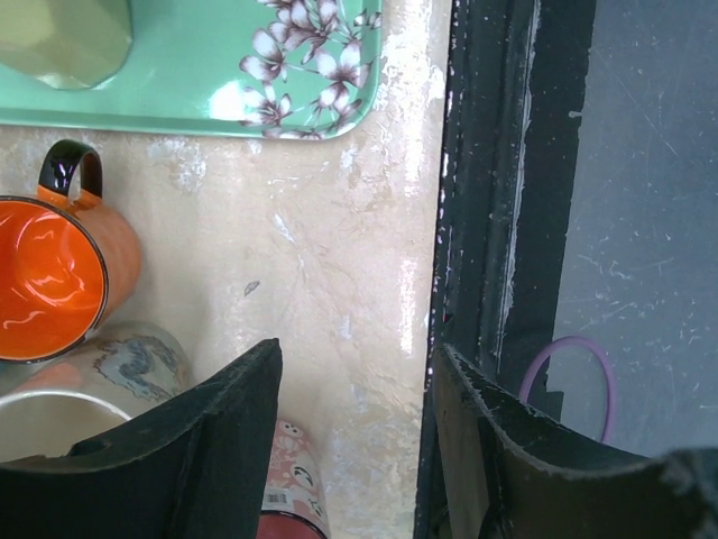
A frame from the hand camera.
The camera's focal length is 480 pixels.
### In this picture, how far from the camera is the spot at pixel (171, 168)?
About 33.9 cm.

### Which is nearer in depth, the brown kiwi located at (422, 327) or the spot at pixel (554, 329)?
I'd need a view that shows the brown kiwi, and this one doesn't.

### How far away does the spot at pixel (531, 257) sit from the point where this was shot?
About 38.8 cm.

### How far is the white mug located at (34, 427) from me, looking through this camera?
About 25.8 cm.

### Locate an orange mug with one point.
(12, 282)

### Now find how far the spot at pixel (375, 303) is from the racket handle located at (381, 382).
I'd need a view that shows the racket handle, and this one doesn't.

